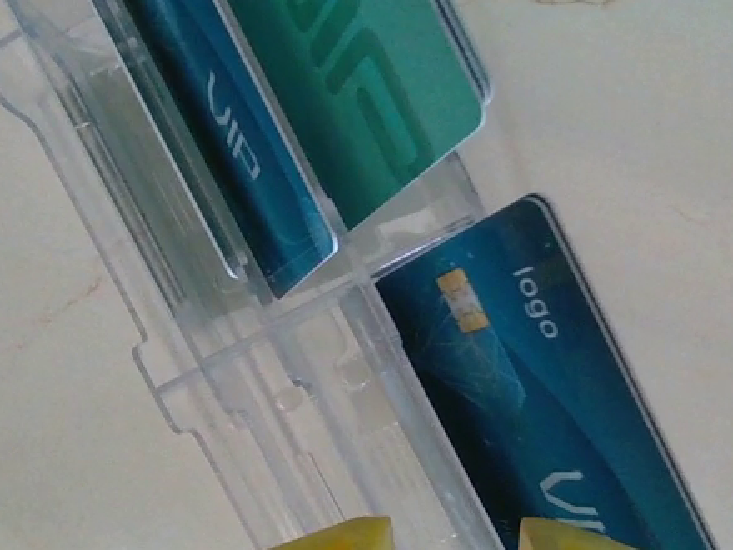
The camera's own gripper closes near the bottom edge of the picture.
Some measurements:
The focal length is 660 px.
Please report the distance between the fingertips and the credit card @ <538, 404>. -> 30 mm
